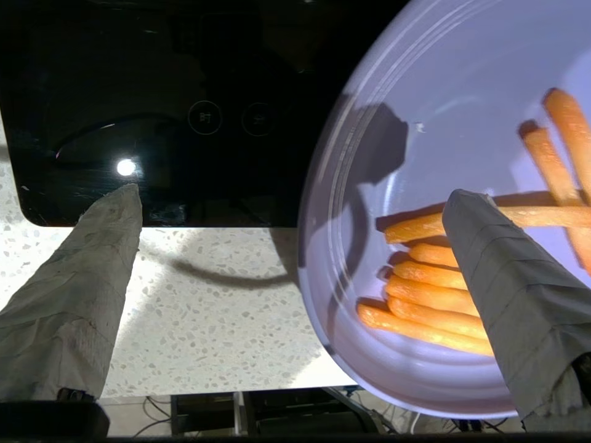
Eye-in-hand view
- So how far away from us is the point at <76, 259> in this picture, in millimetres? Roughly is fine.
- 85 millimetres.
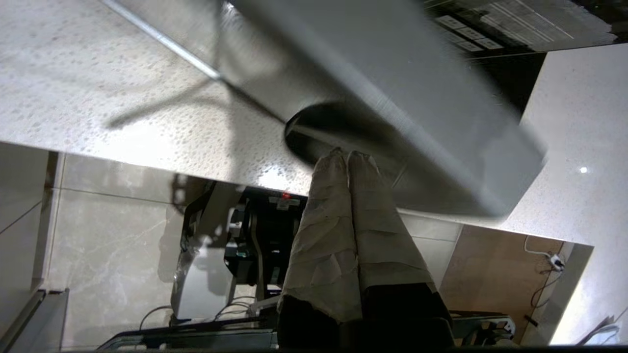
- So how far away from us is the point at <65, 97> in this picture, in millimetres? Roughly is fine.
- 298 millimetres.
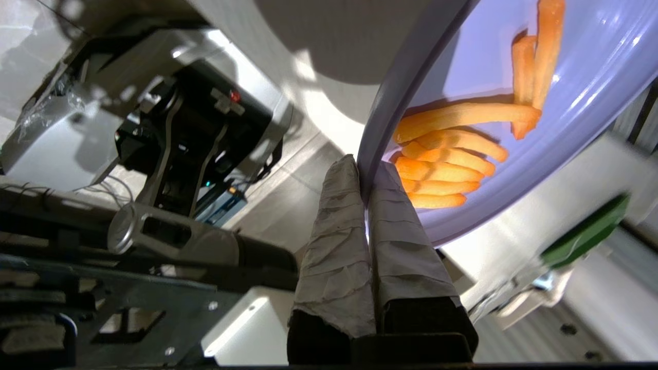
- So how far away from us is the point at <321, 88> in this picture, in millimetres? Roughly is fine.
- 235 millimetres.
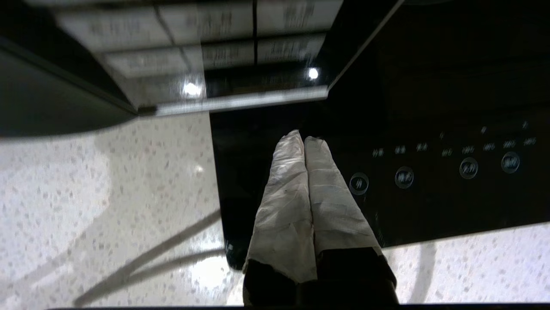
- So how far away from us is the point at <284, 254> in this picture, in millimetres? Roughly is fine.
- 80 millimetres.
